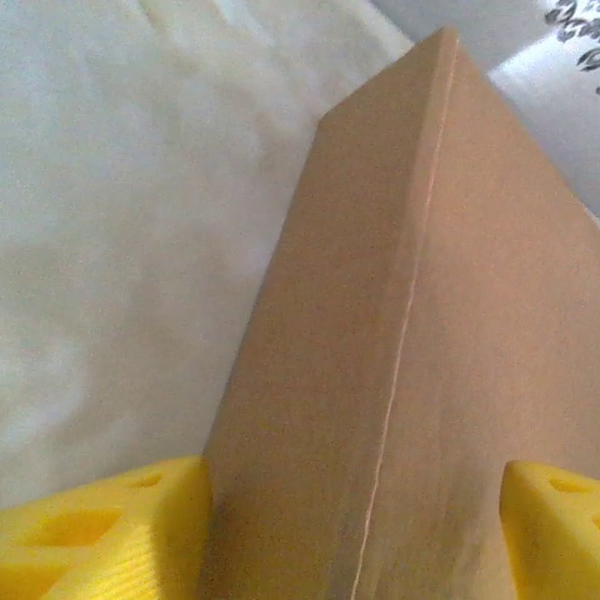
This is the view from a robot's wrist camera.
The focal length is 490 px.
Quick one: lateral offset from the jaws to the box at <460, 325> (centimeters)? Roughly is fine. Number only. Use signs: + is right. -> 2
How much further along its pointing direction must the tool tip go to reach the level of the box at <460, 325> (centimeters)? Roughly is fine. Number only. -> 2
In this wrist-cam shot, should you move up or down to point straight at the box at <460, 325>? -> up
